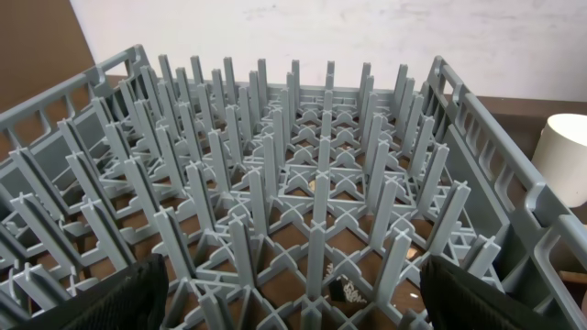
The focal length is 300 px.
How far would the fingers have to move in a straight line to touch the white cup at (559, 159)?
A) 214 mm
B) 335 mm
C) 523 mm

B

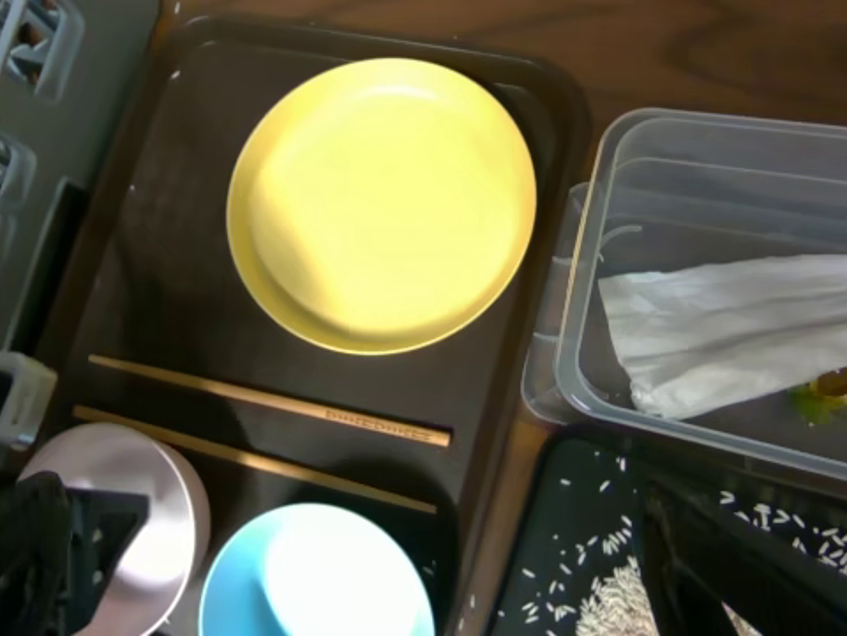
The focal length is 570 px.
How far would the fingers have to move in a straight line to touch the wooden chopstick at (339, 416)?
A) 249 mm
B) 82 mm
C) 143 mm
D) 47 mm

A

